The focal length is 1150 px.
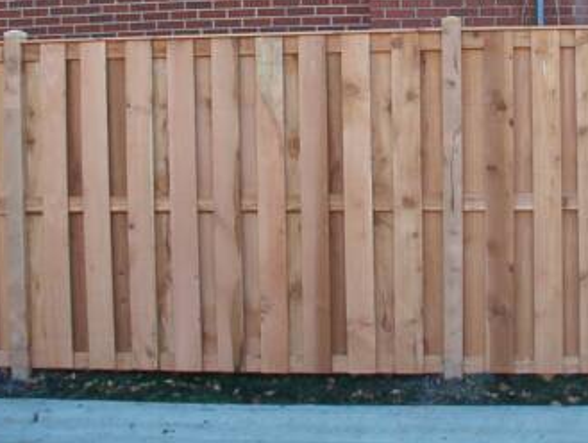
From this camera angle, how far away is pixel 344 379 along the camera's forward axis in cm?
717

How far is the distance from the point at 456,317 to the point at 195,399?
1660mm

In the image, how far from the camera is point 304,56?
7.05 meters

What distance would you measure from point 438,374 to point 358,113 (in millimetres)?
1667

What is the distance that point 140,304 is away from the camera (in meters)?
7.29

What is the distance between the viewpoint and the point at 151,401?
711 centimetres

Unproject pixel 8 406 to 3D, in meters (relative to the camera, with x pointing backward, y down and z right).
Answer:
(-7.12, 1.10, -1.70)

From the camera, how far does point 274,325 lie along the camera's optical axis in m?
7.11

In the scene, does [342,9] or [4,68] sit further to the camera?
[342,9]

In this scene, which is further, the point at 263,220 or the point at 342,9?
the point at 342,9

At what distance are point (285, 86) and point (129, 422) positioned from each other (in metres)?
2.20

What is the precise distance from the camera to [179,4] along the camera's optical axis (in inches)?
369

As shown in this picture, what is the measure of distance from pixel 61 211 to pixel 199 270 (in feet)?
3.12

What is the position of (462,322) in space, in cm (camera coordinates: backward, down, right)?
(-692, 61, 101)

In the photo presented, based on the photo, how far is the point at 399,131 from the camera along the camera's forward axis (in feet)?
22.9

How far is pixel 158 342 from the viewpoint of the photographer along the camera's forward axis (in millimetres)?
7275

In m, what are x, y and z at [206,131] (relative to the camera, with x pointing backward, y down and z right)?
(-7.25, -0.56, -0.54)

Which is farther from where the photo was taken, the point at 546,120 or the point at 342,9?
the point at 342,9

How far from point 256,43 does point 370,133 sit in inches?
35.3

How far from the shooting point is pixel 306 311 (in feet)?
23.2

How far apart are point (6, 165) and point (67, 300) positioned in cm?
94
